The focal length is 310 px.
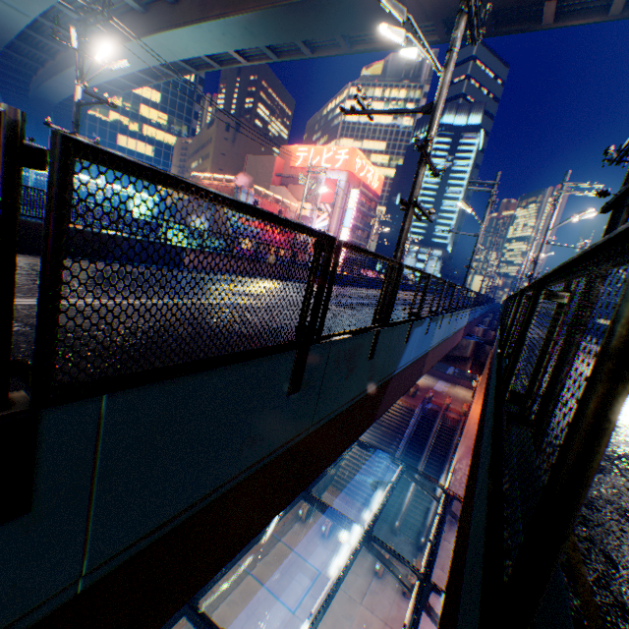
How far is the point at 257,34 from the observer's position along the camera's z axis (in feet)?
52.1

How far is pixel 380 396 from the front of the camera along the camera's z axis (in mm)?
7512

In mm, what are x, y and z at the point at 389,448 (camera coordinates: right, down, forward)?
(7067, 12610, 29562)

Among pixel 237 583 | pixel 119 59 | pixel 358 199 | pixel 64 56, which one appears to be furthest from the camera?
pixel 358 199

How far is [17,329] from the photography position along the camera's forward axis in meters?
5.52

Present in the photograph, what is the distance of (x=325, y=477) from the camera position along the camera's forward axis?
26.9m

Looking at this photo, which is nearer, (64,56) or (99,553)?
(99,553)

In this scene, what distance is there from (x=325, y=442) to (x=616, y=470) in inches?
199

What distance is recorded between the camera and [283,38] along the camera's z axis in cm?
1572

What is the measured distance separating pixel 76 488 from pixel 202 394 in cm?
89

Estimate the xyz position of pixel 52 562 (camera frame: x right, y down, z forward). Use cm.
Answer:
(-150, 142, 180)

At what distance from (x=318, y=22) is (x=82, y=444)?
731 inches

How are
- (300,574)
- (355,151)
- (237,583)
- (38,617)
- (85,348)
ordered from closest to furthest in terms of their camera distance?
1. (38,617)
2. (85,348)
3. (237,583)
4. (300,574)
5. (355,151)

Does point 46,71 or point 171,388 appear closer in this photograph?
point 171,388

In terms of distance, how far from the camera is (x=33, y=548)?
1.69 m

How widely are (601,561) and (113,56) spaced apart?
31849 millimetres

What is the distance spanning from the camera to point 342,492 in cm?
2711

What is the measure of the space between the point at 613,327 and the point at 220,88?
98.1 m

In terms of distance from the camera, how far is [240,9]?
1478 centimetres

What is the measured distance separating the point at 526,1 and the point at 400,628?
2940 cm

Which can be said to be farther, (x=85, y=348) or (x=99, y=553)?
(x=85, y=348)

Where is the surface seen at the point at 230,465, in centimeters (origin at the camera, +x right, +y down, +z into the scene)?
(-80, 144, 301)

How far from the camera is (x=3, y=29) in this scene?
838 inches
